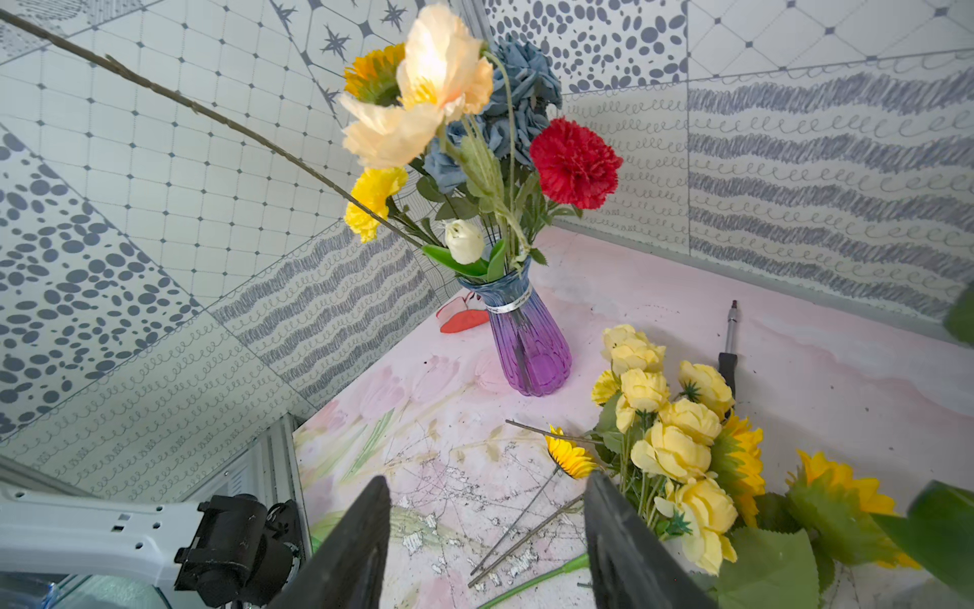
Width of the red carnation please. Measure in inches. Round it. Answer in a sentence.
From the image, the width of the red carnation is estimated at 3 inches.
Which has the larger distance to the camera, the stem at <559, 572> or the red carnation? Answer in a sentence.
Measured from the camera, the farther of the stem at <559, 572> and the red carnation is the stem.
